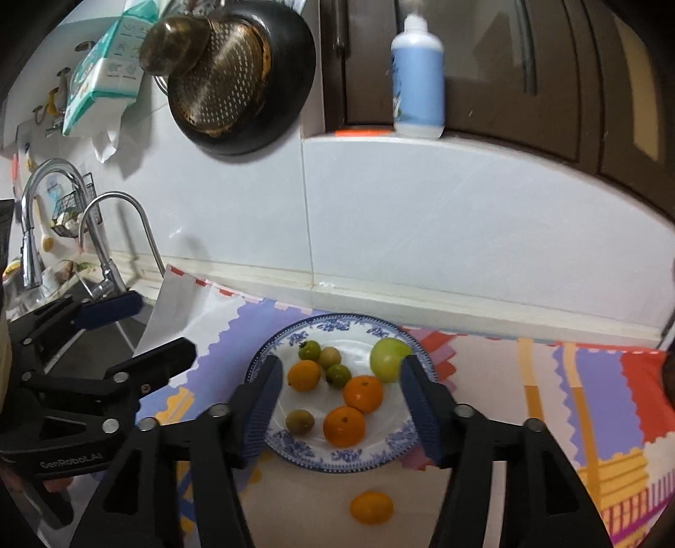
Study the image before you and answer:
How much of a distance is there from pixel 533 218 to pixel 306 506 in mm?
376

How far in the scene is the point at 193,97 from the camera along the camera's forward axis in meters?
0.21

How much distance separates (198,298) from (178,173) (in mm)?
214

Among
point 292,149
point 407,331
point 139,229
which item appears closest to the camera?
point 292,149

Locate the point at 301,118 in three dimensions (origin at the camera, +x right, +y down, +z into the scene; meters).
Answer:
(-0.046, -0.196, 0.248)

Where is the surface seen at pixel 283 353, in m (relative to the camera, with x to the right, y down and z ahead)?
(-0.073, 0.080, 0.314)

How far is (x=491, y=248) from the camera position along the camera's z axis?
270 mm

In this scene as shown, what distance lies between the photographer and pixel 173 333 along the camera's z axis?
13.91 inches

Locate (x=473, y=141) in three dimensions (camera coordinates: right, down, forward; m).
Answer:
(0.156, -0.176, 0.243)

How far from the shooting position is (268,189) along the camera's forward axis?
1.025 feet

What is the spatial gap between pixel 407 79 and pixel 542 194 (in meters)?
0.19

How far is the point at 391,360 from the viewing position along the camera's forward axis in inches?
10.32

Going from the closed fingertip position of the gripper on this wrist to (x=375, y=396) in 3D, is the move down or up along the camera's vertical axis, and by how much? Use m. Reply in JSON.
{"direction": "down", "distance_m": 0.068}

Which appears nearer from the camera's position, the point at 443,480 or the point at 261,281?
the point at 443,480

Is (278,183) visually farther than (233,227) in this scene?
No

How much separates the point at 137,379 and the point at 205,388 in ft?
0.73

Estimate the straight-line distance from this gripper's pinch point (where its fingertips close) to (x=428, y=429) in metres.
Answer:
0.06

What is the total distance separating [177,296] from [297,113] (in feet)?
1.04

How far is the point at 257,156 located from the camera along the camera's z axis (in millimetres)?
288

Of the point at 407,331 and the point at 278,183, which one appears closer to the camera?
the point at 278,183

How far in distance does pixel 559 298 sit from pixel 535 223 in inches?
4.88

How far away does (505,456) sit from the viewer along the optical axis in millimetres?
60

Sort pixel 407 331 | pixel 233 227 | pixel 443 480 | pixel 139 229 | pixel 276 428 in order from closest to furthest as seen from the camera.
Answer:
pixel 443 480
pixel 276 428
pixel 407 331
pixel 233 227
pixel 139 229

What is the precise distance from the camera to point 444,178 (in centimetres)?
24.4

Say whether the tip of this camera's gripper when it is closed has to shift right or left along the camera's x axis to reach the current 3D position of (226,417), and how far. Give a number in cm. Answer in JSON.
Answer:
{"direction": "left", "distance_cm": 3.8}

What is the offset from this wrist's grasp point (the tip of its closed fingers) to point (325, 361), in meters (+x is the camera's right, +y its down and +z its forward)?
(-0.019, 0.044, 0.157)

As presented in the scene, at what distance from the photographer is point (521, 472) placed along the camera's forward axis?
0.05 m
